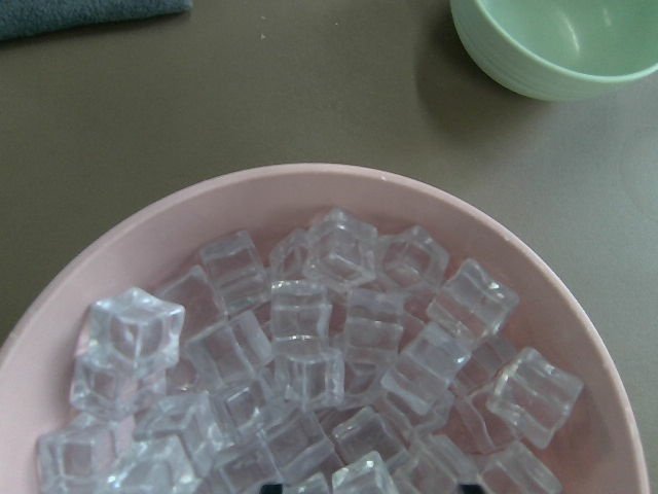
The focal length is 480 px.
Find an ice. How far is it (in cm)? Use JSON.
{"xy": [471, 306], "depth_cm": 17.2}
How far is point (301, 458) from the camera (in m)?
0.18
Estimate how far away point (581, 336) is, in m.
0.16
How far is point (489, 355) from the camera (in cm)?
17.3
